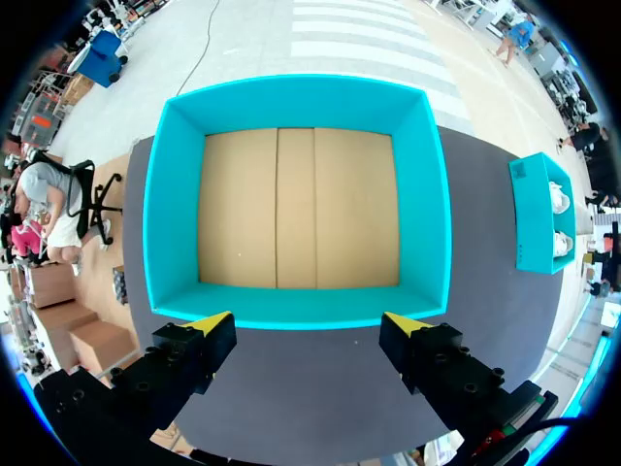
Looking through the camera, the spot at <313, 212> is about thirty-three centimetres away.
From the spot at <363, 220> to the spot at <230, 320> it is twenty-eight centimetres.
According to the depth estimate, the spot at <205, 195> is thirty-three centimetres from the camera.
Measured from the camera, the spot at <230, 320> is ten centimetres away.
